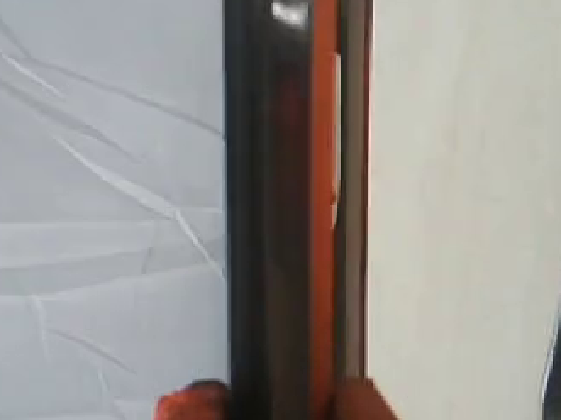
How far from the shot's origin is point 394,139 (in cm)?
50.9

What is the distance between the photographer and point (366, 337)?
0.522m

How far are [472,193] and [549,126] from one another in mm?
62

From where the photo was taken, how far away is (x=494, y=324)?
41.9 centimetres

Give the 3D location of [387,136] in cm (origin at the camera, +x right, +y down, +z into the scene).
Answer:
(6.6, -4.6, 51.7)

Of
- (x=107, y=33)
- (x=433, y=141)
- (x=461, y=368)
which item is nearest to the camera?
(x=461, y=368)

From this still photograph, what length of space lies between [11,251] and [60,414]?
0.138 meters

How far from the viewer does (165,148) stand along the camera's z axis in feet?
2.093

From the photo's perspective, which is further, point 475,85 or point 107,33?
point 107,33

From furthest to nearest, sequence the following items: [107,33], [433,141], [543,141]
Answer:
[107,33]
[433,141]
[543,141]

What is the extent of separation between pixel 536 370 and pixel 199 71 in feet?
1.162

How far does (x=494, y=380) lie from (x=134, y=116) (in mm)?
336

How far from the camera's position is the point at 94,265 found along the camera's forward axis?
634mm

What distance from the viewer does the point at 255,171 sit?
0.095m

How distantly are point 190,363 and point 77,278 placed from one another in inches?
4.81

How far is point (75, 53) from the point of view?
1.951ft

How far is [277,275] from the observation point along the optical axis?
0.318ft

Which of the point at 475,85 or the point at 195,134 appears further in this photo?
the point at 195,134

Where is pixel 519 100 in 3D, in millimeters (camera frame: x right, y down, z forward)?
(117, -54, 413)

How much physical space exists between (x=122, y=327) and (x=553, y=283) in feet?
1.222

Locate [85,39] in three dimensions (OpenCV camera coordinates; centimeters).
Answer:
(-13.9, -12.1, 59.6)

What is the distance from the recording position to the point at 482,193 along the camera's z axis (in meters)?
0.433

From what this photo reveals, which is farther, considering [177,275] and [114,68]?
[177,275]
